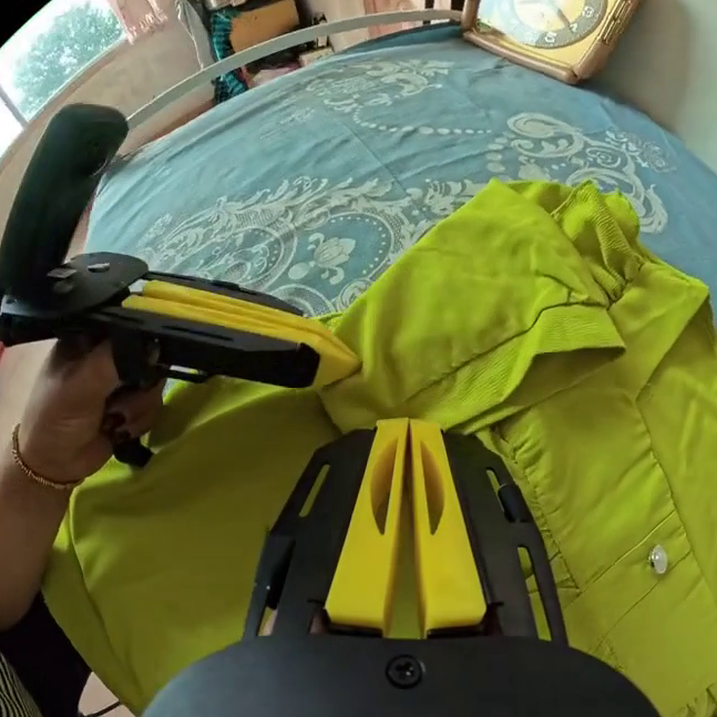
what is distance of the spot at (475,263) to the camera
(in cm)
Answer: Approx. 26.1 centimetres
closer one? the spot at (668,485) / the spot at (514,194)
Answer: The spot at (668,485)
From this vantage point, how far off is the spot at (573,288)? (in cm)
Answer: Approx. 22.5 centimetres
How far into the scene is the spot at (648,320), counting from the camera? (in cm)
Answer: Approx. 22.4 centimetres
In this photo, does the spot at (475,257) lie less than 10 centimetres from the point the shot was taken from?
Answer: No
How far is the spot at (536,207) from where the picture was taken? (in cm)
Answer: Approx. 27.1 centimetres
